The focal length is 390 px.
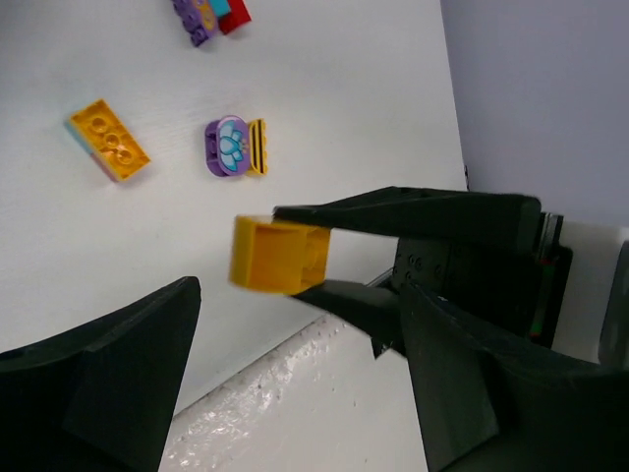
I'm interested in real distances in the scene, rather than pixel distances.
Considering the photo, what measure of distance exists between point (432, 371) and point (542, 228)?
8.2 centimetres

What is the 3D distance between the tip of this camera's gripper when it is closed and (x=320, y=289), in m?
0.046

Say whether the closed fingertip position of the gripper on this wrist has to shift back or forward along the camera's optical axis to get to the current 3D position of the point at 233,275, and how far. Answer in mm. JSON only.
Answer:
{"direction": "forward", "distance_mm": 36}

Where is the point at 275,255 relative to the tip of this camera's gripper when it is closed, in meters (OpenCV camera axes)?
(-0.011, -0.011, 0.032)

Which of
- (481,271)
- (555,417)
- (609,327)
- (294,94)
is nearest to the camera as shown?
(555,417)

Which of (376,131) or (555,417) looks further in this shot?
(376,131)

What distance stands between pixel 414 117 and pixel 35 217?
0.543m

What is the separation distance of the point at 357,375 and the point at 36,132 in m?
0.513

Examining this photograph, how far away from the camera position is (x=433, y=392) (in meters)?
0.105

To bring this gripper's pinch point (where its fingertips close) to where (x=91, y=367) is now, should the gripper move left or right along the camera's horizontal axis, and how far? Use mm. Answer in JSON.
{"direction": "left", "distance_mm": 39}

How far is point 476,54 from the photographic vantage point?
0.685 m

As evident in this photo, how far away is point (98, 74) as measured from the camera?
347 millimetres

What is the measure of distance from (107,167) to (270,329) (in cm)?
27.1

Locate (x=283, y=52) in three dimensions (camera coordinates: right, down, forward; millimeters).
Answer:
(-33, -231, 466)

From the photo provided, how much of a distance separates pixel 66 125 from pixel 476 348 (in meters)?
0.379

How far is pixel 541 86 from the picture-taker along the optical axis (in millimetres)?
632

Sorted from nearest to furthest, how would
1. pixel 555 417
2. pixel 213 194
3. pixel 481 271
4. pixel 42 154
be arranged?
pixel 555 417, pixel 481 271, pixel 42 154, pixel 213 194

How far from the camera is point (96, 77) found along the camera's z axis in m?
0.346

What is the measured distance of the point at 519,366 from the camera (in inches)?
2.64

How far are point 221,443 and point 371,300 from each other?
14.79 inches

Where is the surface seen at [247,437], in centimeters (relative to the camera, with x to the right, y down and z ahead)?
(-8.1, 24.7, 48.3)

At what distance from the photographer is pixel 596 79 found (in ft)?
1.889

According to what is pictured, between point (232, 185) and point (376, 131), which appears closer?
point (232, 185)

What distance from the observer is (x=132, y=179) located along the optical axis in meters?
0.373

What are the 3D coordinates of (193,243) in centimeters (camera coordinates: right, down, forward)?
(-12.8, 0.2, 41.7)

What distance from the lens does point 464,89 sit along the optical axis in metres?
0.727

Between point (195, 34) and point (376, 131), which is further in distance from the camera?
point (376, 131)
